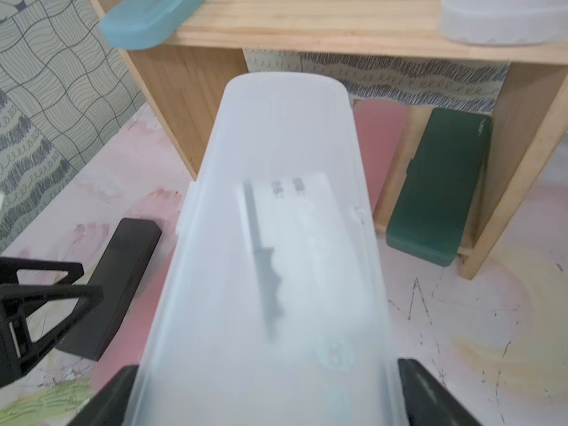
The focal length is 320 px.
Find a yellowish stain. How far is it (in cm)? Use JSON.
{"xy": [528, 353], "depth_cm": 32.9}
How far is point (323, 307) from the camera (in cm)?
10.8
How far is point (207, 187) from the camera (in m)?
0.143
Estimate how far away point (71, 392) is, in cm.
41.2
